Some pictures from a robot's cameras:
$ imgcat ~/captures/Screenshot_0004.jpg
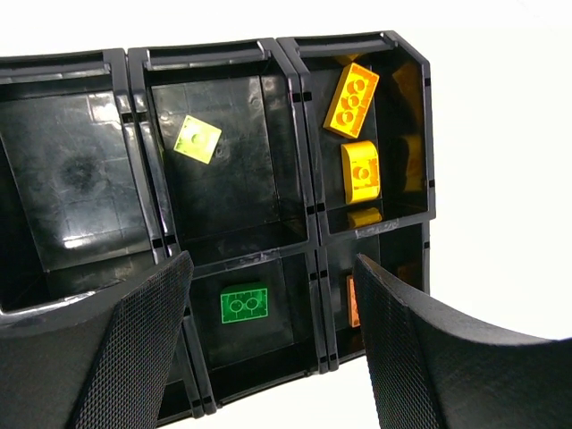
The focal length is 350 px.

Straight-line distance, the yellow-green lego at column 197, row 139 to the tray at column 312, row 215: 11.9 centimeters.
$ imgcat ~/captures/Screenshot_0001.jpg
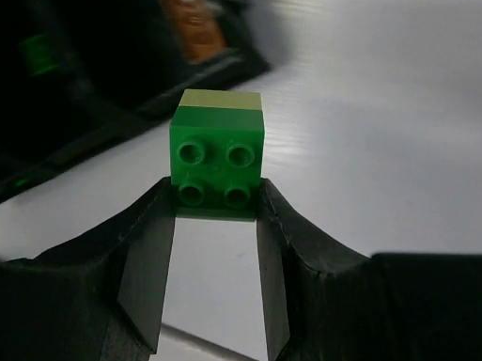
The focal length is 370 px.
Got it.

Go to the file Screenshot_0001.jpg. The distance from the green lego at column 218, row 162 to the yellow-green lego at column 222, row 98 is 3.2 centimeters.
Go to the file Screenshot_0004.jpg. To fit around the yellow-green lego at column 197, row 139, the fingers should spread 3.2 centimeters.
